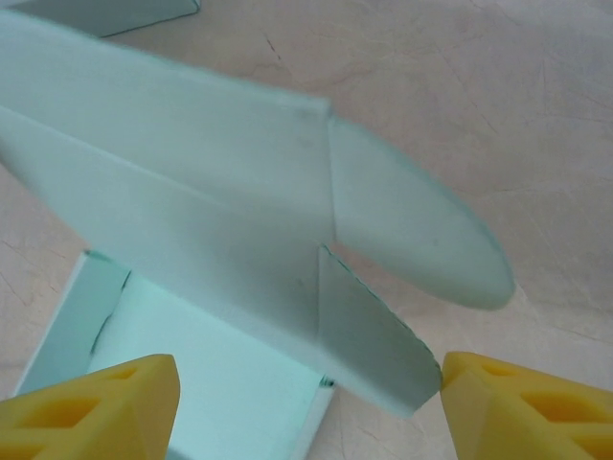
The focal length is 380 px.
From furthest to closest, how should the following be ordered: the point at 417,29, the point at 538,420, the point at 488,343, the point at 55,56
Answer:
the point at 417,29
the point at 488,343
the point at 55,56
the point at 538,420

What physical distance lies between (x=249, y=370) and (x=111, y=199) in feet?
0.418

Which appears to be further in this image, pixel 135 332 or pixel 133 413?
pixel 135 332

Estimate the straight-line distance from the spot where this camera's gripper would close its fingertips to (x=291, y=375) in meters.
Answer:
0.119

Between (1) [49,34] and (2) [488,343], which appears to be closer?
(1) [49,34]

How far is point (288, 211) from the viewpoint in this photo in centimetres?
7.7

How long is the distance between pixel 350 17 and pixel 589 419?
0.233 meters

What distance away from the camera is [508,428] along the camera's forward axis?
6.5 centimetres

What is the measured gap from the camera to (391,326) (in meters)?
0.086

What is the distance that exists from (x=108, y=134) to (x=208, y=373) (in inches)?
6.32

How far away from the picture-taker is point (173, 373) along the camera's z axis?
91 millimetres

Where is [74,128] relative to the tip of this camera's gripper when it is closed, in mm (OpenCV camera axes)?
(-62, -62, 6)

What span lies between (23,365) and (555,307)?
0.327 metres

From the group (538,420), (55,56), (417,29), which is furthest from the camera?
(417,29)

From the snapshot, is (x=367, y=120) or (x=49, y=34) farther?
(x=367, y=120)

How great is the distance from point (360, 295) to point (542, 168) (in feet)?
0.519

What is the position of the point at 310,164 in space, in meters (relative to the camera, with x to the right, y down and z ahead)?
(0.002, -0.012, 0.068)

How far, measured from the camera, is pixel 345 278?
0.083 metres

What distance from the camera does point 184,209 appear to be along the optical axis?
10.1 cm

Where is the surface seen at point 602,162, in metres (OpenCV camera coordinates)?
(0.147, -0.034, 0.182)

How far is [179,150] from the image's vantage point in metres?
0.082

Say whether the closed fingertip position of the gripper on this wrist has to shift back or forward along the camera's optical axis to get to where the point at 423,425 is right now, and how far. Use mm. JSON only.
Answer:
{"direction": "forward", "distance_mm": 94}

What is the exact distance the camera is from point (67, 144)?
108 mm

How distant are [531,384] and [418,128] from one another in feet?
0.536

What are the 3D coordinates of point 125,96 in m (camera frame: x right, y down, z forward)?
(-0.037, -0.028, 0.079)

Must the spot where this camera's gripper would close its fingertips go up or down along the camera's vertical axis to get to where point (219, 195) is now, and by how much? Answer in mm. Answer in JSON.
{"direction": "up", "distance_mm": 43}

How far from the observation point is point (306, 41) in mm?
235
